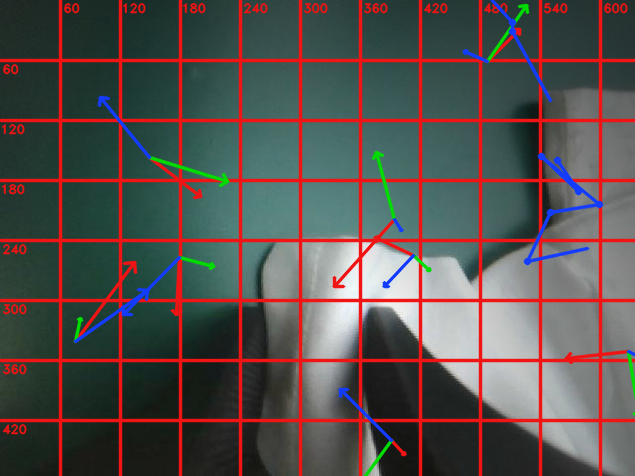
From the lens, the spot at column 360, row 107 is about 14.0 cm away.
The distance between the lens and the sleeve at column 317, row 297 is 12.0 cm.
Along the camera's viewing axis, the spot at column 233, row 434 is 8.3 cm out.
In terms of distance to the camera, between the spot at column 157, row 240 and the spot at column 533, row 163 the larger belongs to the spot at column 533, row 163.
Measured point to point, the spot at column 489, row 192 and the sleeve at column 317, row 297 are 6.6 cm apart.
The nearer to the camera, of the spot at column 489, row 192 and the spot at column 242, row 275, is the spot at column 242, row 275.
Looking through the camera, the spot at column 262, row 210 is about 12.7 cm away.
